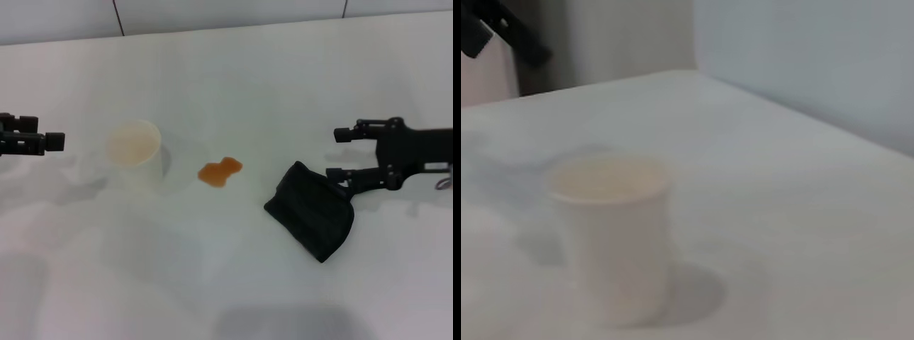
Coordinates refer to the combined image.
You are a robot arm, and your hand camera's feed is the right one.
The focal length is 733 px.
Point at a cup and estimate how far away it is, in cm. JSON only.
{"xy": [612, 236], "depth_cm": 39.3}
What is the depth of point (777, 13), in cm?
76.2
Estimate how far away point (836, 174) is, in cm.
60.6
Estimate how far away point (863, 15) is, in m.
0.652
